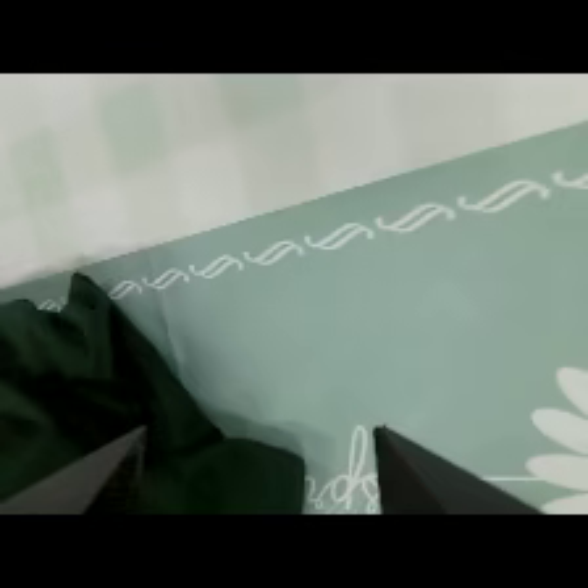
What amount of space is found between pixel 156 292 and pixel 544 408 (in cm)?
20.3

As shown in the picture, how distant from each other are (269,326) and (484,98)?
0.14 m

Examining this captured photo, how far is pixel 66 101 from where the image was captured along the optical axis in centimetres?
33.5

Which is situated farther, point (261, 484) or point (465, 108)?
point (261, 484)

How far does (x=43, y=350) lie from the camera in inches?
14.40

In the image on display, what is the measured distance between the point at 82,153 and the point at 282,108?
5.01 inches

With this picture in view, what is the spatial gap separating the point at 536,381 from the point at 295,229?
4.88 inches

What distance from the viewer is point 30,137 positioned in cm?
35.5

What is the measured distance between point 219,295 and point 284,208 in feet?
0.20

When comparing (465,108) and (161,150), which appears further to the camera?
(161,150)

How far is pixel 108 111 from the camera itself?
1.060 feet

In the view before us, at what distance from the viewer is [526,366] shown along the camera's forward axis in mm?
245

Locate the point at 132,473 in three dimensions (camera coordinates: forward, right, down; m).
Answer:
(0.176, -0.036, 0.043)

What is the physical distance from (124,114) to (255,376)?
0.15 m

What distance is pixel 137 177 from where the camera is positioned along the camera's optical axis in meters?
0.32

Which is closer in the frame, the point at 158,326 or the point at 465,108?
the point at 465,108

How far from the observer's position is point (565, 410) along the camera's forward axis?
242 mm

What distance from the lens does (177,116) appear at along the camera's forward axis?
303 mm

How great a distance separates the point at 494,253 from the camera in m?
0.24

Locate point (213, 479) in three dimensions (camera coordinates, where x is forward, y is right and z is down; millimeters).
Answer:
(312, -21, 79)

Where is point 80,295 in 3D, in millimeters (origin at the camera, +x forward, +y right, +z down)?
(354, -103, -19)
